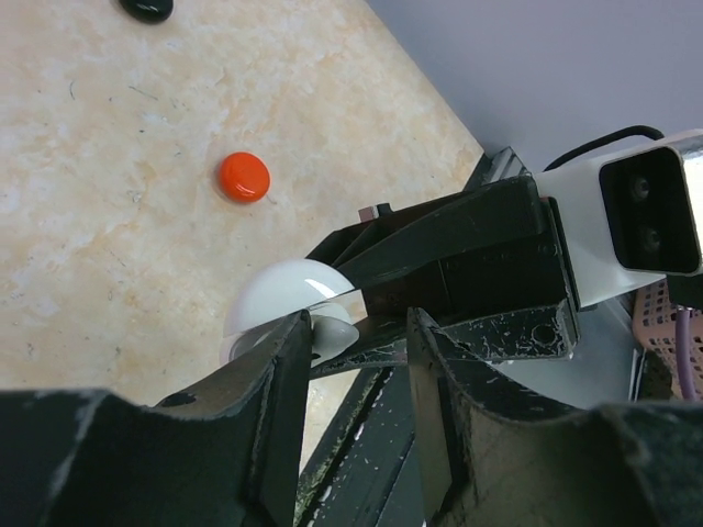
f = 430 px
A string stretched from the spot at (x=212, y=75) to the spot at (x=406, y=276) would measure 0.346 meters.
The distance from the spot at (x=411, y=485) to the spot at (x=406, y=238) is 0.361 meters.
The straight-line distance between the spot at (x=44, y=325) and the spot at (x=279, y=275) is 0.260 meters.
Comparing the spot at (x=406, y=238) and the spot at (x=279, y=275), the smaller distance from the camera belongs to the spot at (x=279, y=275).
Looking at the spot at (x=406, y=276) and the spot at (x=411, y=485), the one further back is the spot at (x=411, y=485).
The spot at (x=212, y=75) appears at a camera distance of 0.432 meters.
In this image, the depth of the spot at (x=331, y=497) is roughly 0.389 meters.
